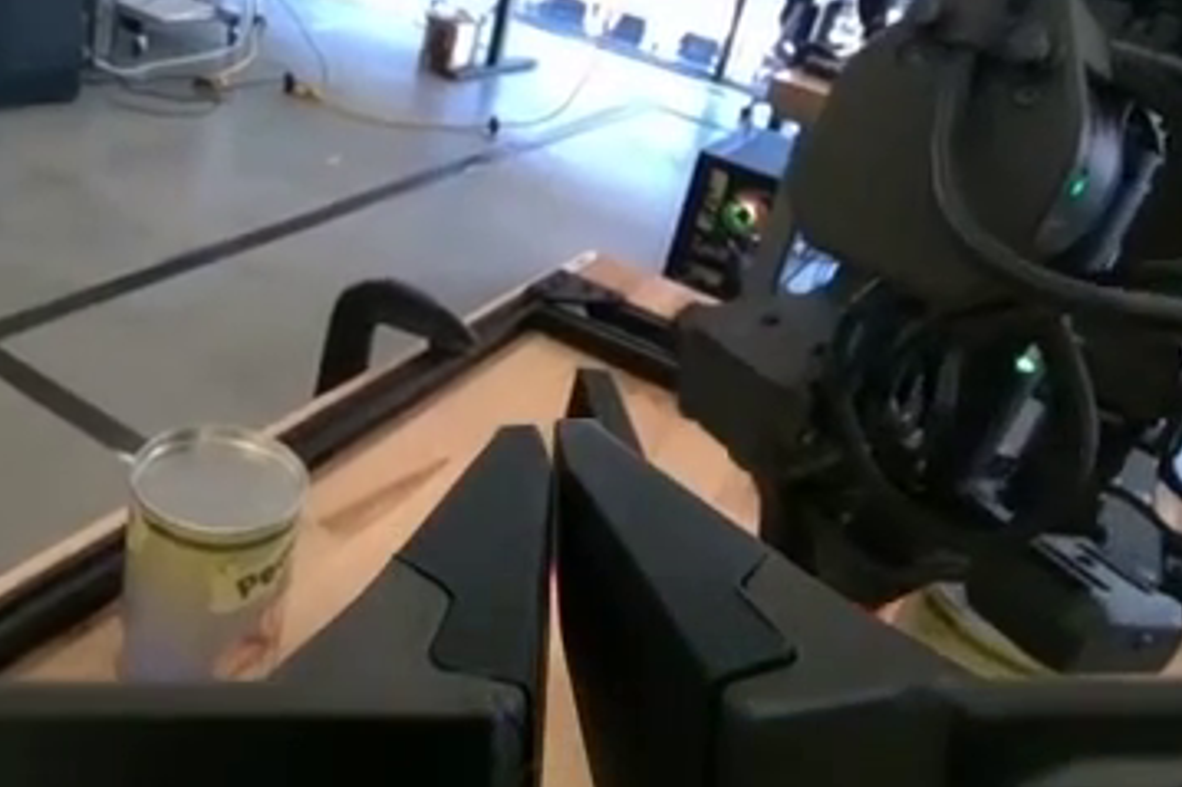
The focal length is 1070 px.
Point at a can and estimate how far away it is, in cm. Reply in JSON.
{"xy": [215, 472], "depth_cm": 41.9}
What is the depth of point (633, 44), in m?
5.037
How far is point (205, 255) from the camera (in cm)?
281.3
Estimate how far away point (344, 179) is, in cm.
351.3
